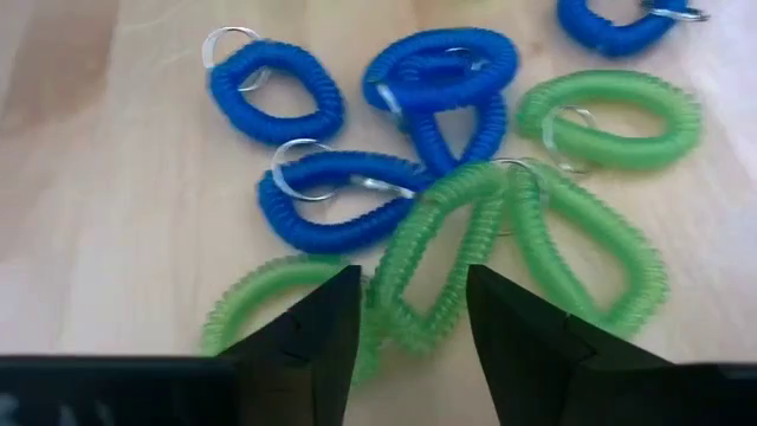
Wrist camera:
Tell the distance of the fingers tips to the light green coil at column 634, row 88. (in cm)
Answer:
10.5 centimeters.
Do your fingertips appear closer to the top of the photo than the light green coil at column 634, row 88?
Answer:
No.
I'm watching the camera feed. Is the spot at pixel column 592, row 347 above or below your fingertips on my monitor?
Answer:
Below.
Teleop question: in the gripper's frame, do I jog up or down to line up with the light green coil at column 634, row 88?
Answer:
Up.
